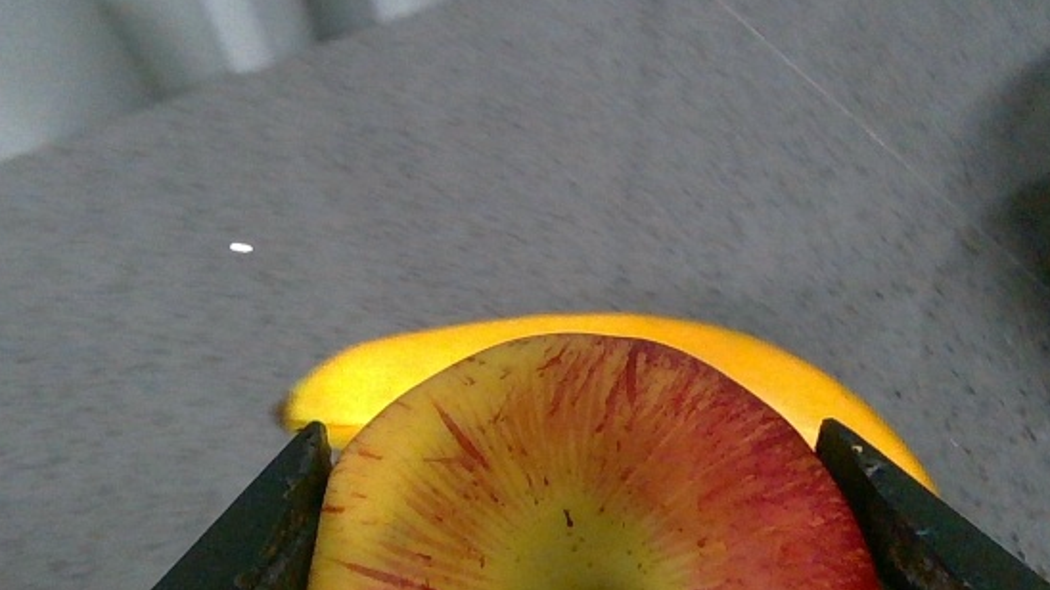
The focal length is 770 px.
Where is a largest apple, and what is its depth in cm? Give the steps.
Pixel: (577, 531)
Opposite edges: (320, 529), (857, 529)
Apparent span = 857 - 320 = 537 px
Actual span ~ 5.5 cm
Distance = focal length * actual span / apparent span = 770 * 5.5 / 537 = 7.9 cm
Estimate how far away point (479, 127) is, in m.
0.314
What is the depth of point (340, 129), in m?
0.321
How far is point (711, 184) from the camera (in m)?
0.286
